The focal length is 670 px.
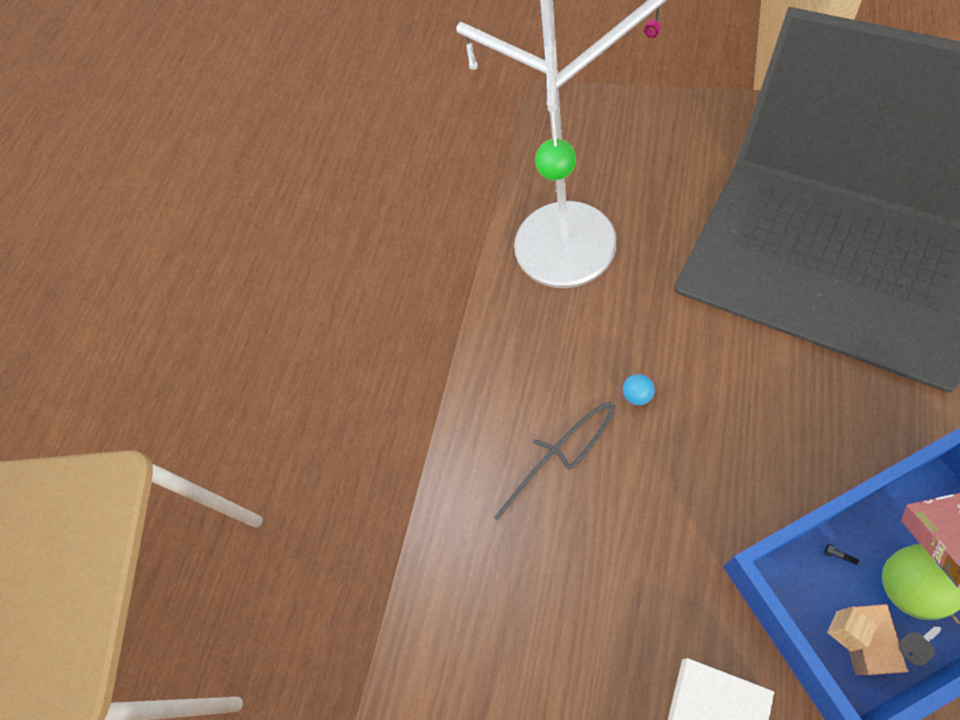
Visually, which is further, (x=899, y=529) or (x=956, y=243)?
(x=956, y=243)

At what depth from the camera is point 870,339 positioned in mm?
852

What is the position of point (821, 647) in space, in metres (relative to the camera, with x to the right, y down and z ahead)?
(0.370, 0.311, 0.723)

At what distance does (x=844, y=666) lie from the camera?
2.338 feet

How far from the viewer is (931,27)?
1.871 meters

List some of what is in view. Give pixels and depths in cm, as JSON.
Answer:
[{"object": "ball", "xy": [555, 159], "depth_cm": 68.8}, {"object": "block", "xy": [852, 629], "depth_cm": 65.9}]

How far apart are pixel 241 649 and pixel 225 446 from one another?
1.567 feet

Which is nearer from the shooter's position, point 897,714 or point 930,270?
point 897,714

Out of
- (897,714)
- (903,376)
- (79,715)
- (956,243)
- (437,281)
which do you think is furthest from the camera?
(437,281)

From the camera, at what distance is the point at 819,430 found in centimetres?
82.5

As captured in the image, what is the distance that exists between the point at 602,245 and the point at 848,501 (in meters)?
0.463

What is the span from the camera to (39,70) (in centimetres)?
243.6

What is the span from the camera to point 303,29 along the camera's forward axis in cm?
229.9

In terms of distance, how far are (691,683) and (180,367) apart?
1522mm

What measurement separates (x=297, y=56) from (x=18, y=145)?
3.283ft

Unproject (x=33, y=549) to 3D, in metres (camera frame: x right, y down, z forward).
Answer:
(-0.743, 0.315, 1.112)

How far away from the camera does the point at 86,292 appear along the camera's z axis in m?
1.944

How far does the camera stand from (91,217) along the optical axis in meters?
2.072
